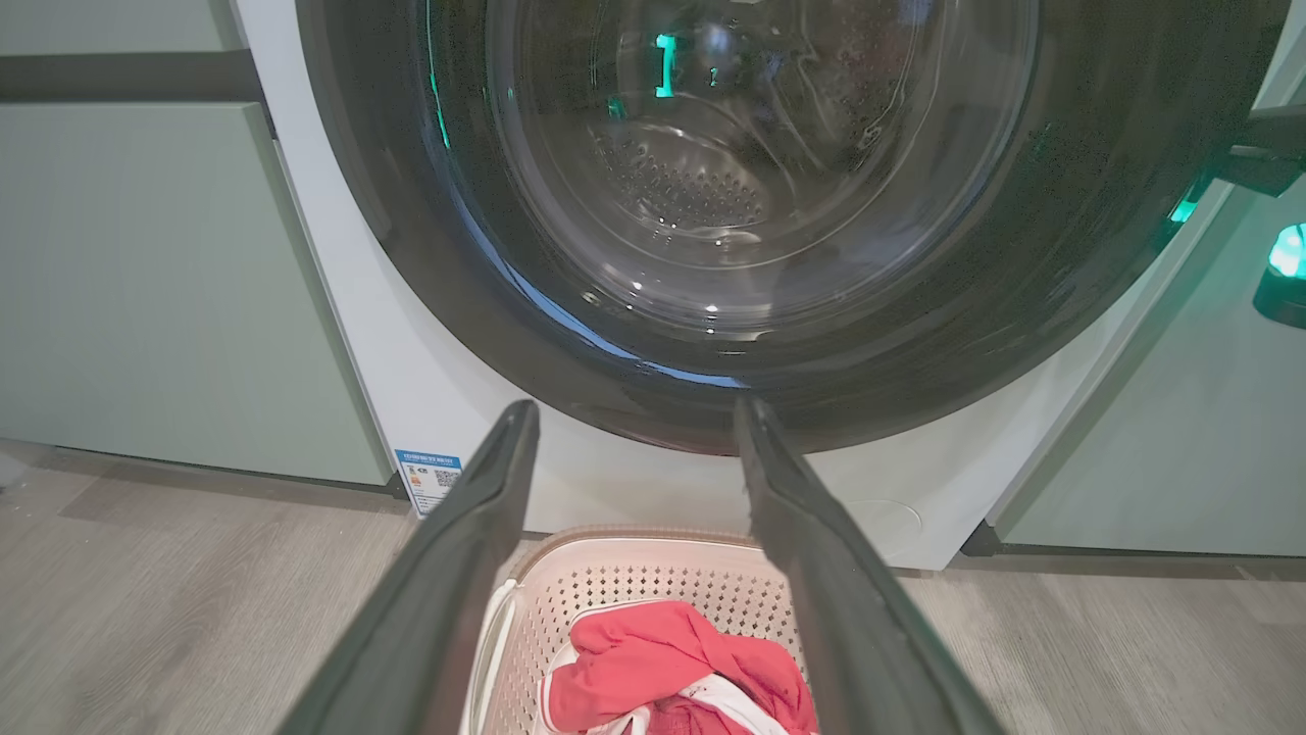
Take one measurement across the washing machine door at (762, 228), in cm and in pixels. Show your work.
Actual size ≈ 46.9 cm
Edges: (371, 228), (1163, 228)
Apparent size = 1163 - 371 = 792 px
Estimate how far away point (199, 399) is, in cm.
48.8
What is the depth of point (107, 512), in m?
0.609
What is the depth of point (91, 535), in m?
0.581
